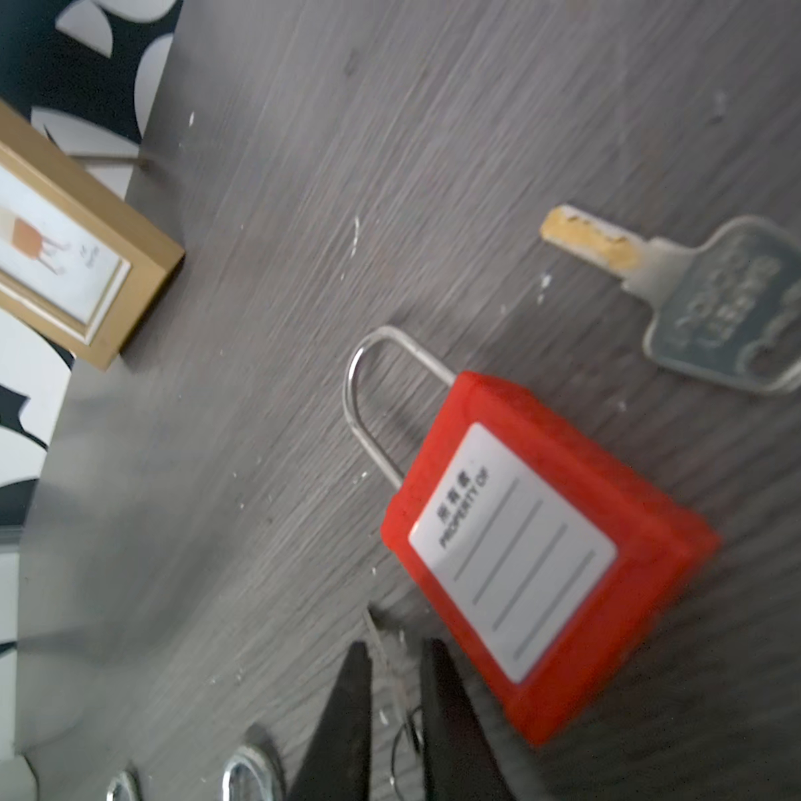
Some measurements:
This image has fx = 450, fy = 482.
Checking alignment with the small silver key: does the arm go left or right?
right
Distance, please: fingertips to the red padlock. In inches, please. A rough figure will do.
~2 inches
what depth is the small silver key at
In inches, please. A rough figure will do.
~3 inches
